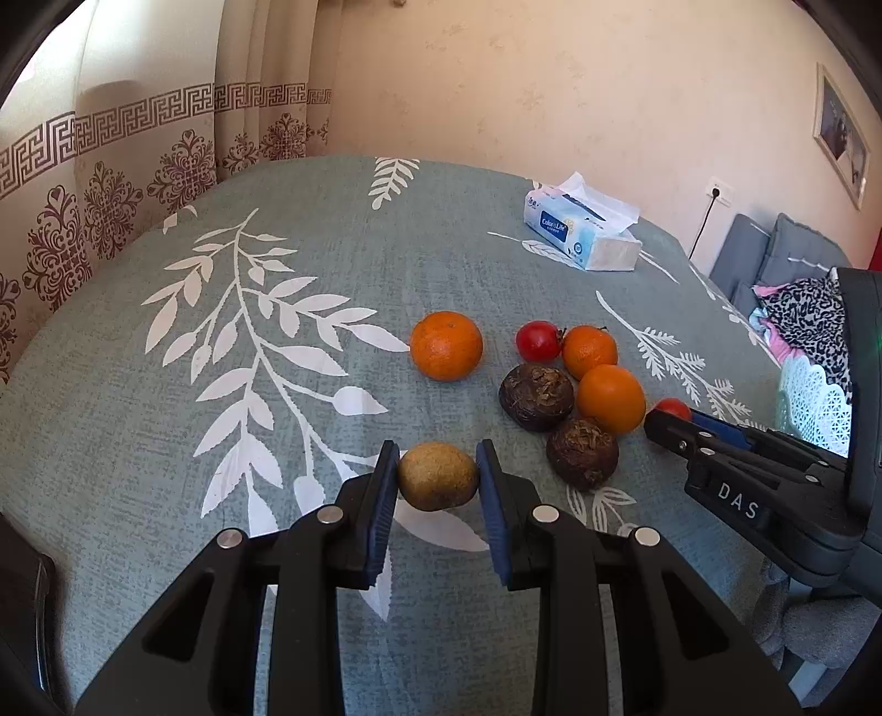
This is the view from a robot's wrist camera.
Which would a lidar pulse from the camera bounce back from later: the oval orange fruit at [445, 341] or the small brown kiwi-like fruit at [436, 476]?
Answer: the oval orange fruit
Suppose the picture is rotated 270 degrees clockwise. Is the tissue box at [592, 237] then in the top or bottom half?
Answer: top
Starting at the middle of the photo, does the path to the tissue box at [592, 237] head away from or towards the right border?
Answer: towards
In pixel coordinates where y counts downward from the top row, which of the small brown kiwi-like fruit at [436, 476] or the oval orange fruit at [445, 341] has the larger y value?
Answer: the small brown kiwi-like fruit
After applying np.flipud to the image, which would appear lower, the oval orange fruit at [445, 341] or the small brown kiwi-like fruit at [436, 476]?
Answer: the oval orange fruit
